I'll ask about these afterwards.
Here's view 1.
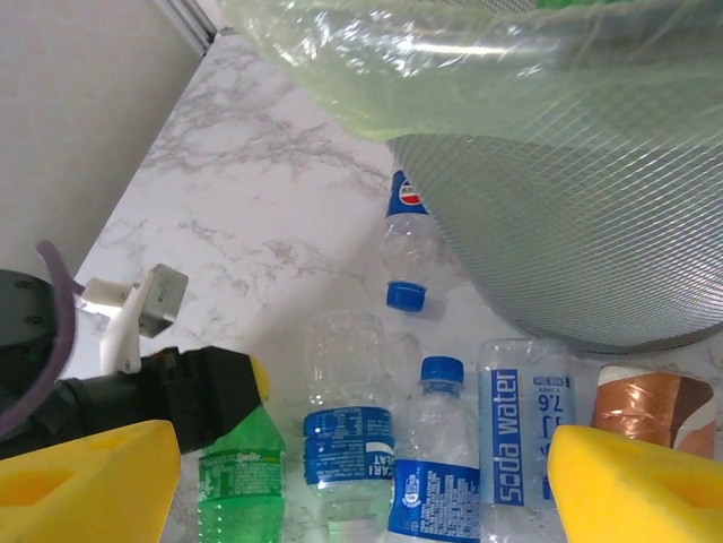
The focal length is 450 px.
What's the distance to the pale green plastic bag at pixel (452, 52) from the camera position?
The camera is separated from the pale green plastic bag at pixel (452, 52) by 85 mm.
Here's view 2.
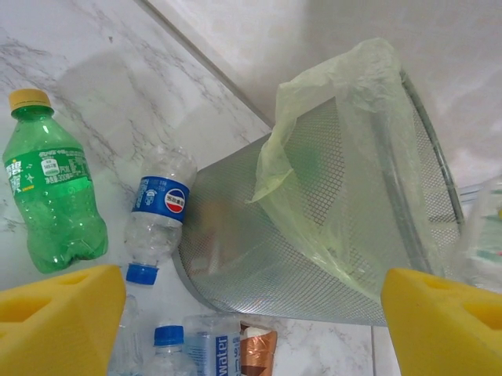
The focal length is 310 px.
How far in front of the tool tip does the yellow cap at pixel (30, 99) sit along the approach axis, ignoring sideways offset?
The remaining forward travel before the fingers are even with the yellow cap at pixel (30, 99) is 197 mm.
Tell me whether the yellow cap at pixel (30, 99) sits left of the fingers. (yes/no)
yes
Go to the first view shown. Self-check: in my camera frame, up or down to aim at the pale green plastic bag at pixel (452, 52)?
To point straight at the pale green plastic bag at pixel (452, 52), the robot's hand shifts in its camera picture up.
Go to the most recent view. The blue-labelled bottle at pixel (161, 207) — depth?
Seen from the camera, the blue-labelled bottle at pixel (161, 207) lies at a depth of 327 mm.
